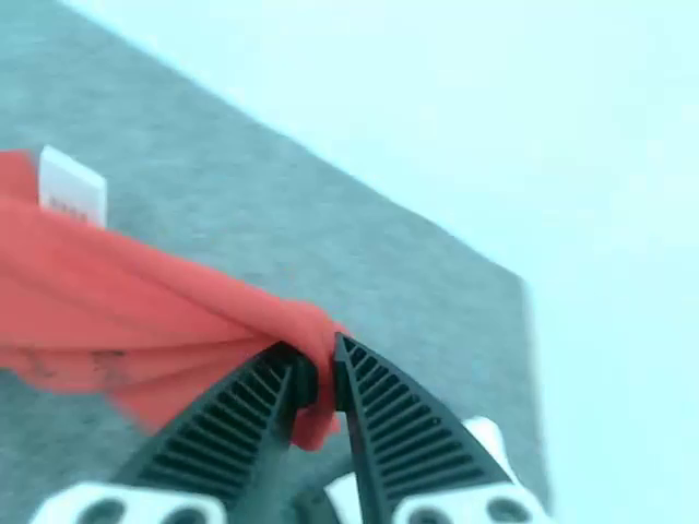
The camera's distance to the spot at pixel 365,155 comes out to 595 millimetres.
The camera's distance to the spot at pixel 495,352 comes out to 618 millimetres.
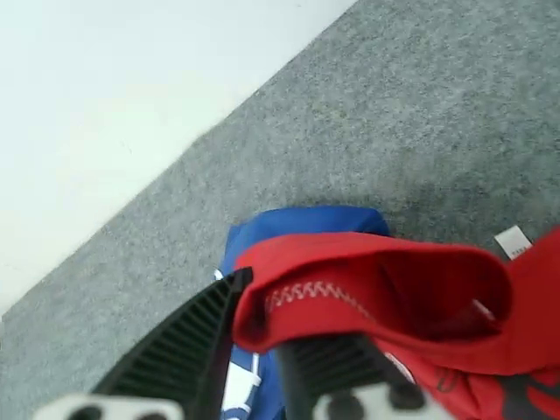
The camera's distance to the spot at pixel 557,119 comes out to 251 millimetres.
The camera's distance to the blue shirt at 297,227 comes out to 256 millimetres.
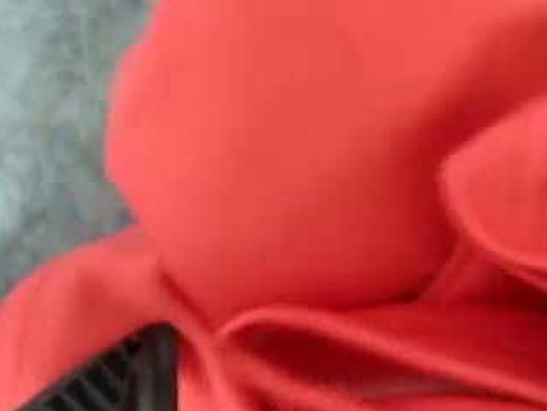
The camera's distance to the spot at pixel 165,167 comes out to 118 millimetres.
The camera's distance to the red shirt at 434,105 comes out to 112 millimetres.
